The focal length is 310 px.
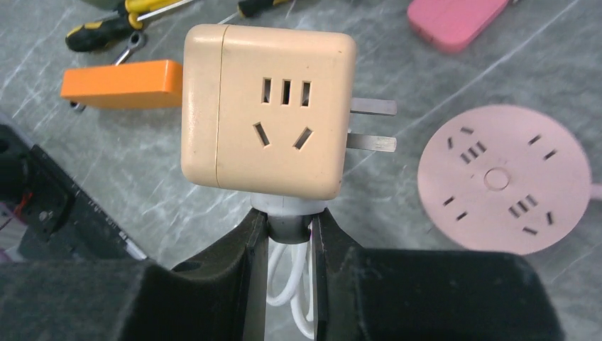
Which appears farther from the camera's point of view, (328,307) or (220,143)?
(220,143)

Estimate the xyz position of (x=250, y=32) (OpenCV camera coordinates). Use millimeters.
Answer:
(-18, -44, 99)

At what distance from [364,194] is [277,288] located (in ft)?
0.38

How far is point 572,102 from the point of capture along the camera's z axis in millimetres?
216

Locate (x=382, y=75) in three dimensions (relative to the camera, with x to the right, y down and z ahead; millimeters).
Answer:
(65, -80, 264)

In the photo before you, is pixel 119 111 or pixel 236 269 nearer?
pixel 236 269

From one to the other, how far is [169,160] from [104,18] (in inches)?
8.58

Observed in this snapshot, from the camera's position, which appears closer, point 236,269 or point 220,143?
point 236,269

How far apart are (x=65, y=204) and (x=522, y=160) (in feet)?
1.55

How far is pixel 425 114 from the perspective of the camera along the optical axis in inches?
9.80

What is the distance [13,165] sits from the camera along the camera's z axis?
1.254 feet

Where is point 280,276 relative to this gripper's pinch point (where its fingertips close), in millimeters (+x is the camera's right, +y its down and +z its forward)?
(-18, 79, 131)

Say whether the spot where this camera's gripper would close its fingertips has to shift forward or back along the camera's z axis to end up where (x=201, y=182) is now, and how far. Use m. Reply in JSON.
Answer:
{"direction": "back", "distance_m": 0.040}

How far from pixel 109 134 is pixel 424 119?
35.7cm

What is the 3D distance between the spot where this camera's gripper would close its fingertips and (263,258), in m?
0.04

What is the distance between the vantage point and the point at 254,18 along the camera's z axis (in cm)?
31.4

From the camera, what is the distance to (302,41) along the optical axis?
0.10 m

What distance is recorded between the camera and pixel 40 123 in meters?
0.42

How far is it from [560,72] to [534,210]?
10.7cm

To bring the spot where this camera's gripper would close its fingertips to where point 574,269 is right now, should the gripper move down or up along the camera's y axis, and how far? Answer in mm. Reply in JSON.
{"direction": "down", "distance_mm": 49}

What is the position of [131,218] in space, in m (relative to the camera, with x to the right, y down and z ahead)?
(-0.199, 0.056, 0.348)

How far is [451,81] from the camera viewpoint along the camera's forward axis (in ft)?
0.80

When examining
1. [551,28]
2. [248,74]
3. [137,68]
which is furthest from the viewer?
[137,68]

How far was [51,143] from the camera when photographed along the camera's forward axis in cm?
40.9

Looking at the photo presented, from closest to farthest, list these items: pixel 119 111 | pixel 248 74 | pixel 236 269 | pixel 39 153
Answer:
pixel 236 269
pixel 248 74
pixel 119 111
pixel 39 153

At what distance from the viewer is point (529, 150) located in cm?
19.7

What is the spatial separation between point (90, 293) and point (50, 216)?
46.2 cm
